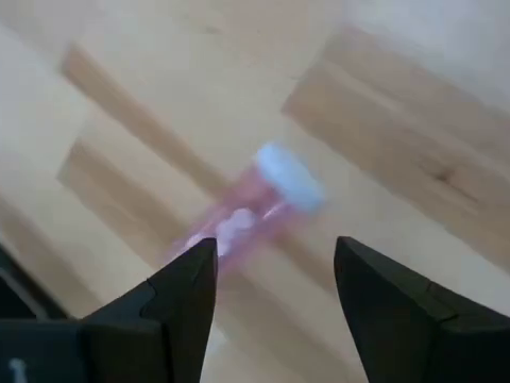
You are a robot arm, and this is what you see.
Depth-wise, along the approach, the pink bottle near column 256, row 207 lies in front of the fingers by 0.027 m.
The lateral move that lines the hand up with the pink bottle near column 256, row 207 is 0.006 m to the left.
